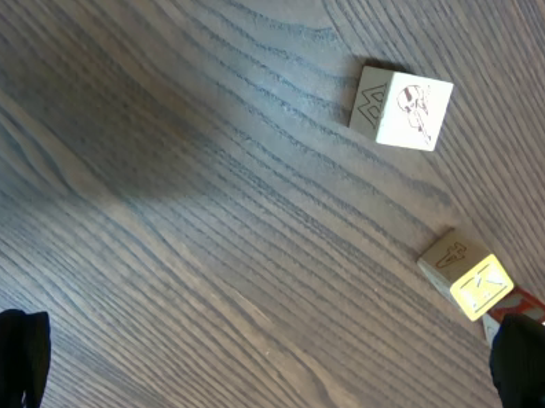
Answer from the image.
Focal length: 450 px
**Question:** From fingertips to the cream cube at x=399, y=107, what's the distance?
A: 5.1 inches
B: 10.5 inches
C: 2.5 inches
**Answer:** A: 5.1 inches

